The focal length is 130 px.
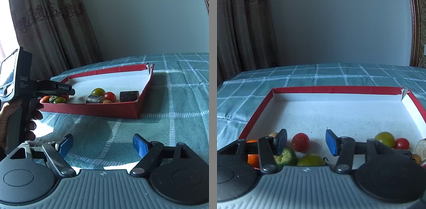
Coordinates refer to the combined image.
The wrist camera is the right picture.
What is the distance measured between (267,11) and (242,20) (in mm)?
374

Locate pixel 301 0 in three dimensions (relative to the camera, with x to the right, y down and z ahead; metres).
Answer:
(-0.140, -0.886, 0.784)

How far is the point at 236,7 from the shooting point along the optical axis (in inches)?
19.75

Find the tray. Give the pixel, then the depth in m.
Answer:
[336,90], 0.264 m

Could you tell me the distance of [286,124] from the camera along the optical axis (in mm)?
215

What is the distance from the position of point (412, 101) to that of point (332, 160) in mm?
216

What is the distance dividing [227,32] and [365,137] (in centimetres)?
87.6

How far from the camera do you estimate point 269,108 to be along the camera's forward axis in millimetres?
241

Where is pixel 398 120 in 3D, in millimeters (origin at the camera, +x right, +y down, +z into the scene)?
(153, 32, 215)

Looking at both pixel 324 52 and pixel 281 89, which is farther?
pixel 324 52

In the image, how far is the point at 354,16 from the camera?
794 millimetres

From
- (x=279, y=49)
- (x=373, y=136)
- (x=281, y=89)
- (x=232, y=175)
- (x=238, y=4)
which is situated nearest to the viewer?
(x=232, y=175)

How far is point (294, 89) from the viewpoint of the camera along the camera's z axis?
0.266 m

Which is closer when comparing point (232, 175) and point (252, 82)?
point (232, 175)

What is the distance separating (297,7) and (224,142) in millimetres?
1120

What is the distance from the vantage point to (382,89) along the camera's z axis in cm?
25.9

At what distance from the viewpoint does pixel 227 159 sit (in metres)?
0.054

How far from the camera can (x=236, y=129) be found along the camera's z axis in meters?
0.201
